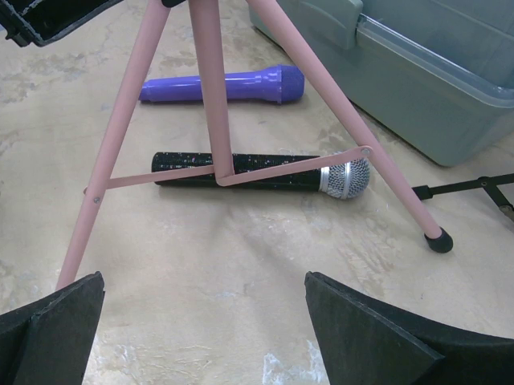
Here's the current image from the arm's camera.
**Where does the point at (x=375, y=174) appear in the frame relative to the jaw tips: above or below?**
The point at (x=375, y=174) appears above the jaw tips in the frame.

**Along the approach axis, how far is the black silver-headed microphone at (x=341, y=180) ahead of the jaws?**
I'd say 18.4 centimeters.

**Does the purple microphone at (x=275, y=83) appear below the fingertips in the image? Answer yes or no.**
No.

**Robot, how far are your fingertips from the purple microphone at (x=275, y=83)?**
The purple microphone at (x=275, y=83) is 36.9 centimeters away.

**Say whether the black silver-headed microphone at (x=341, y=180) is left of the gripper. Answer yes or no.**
No

